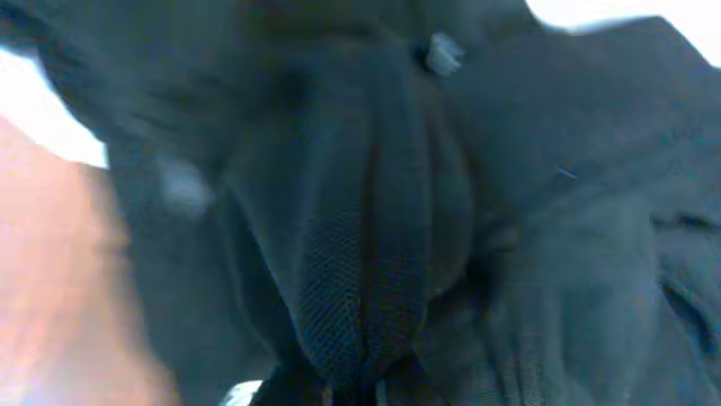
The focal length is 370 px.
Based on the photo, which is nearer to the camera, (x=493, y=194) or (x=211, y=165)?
(x=493, y=194)

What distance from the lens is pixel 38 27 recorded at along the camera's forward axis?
0.736 ft

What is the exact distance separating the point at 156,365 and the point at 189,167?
0.391 feet

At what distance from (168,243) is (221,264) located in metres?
0.037

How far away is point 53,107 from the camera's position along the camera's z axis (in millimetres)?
236

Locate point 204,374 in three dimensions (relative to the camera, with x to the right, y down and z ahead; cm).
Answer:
(-8.7, 9.9, 20.7)

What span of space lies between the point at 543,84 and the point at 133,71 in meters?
0.243

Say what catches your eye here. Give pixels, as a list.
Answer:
- black garment (508, 169)

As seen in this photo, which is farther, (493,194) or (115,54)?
(115,54)

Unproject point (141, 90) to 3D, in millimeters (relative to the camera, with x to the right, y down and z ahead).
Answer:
(-133, -68, 223)

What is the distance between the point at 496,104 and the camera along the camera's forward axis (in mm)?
205

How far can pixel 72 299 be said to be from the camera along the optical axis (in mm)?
229

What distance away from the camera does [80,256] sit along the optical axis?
22.9 cm

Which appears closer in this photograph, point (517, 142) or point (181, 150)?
point (517, 142)

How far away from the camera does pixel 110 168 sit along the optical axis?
22.8cm

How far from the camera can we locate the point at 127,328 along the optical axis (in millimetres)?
220

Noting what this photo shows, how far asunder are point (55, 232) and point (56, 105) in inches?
3.25

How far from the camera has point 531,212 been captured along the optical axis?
191mm
